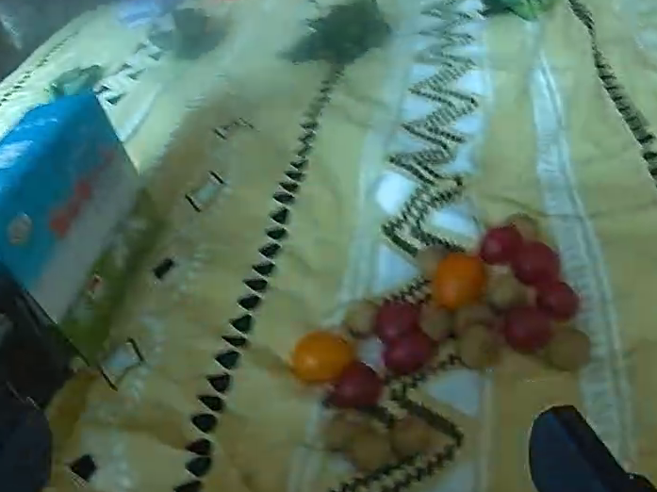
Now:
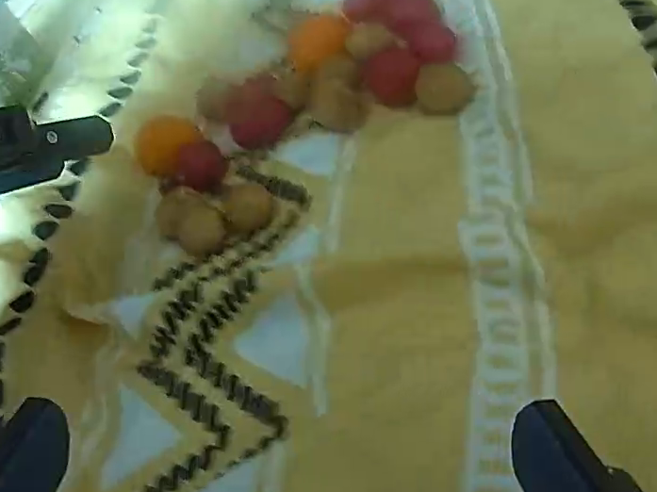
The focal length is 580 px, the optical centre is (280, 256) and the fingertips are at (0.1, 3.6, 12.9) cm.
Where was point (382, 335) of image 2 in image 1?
out of view
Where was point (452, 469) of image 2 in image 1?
out of view
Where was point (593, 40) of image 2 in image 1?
out of view
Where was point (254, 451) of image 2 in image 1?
out of view
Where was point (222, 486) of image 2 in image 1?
out of view
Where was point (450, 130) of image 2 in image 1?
[572, 386]
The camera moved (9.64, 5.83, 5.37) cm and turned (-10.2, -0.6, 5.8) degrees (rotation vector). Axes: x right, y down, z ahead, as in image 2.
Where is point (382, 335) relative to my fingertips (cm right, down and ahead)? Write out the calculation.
In image 1: out of view, so can't triangulate
Depth by eye ≈ 20.0 cm
Right of the camera = (x - centre x) * depth / focal length = (382 - 280) * 20.0 / 580 = 3.5 cm
Down from the camera = (y - centre y) * depth / focal length = (335 - 256) * 20.0 / 580 = 2.7 cm
Offset = (right, down, depth) - fingertips = (3.5, 2.7, 20.0) - (0.1, 3.6, 12.9) = (3.4, -0.9, 7.1) cm
Is that point where the fingertips would close? no
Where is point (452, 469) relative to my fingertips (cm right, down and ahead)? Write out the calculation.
In image 1: out of view, so can't triangulate
Depth by eye ≈ 15.8 cm
Right of the camera ≈ 5.1 cm
Down from the camera ≈ 6.3 cm
Offset = (right, down, depth) - fingertips = (5.1, 6.3, 15.8) - (0.1, 3.6, 12.9) = (5.0, 2.7, 2.9) cm
Is that point where the fingertips would close? no
